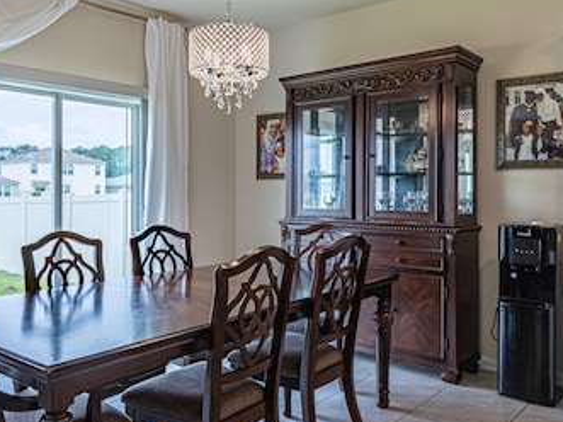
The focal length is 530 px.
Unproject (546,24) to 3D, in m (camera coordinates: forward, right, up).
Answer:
(3.53, 1.67, 1.19)

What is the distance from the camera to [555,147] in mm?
3525

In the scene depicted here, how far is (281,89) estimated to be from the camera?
15.7ft

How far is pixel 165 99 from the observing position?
14.0 feet

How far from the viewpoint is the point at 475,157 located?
3.80m

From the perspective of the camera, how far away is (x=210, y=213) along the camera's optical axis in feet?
15.9

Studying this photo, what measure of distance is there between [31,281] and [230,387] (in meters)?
1.15

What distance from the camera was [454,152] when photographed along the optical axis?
353 centimetres

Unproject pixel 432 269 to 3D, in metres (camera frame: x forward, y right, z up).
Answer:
(3.56, 0.95, -0.37)

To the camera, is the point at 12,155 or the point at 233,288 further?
the point at 12,155

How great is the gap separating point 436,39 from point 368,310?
2010 millimetres

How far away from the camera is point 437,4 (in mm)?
3931

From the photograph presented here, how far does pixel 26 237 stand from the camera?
352 cm

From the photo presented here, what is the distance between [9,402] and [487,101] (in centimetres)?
341

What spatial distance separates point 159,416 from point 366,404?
1539 millimetres

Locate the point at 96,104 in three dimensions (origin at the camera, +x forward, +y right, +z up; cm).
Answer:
(401, -146, 84)

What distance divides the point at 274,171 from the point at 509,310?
7.43 feet

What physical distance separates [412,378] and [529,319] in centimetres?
83

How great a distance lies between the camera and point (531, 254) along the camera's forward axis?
325 centimetres

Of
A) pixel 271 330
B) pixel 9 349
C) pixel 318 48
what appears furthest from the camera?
pixel 318 48

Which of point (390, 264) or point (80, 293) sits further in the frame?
point (390, 264)

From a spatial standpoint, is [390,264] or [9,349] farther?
[390,264]

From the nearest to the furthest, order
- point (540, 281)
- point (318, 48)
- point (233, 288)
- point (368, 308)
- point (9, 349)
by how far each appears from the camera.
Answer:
1. point (9, 349)
2. point (233, 288)
3. point (540, 281)
4. point (368, 308)
5. point (318, 48)
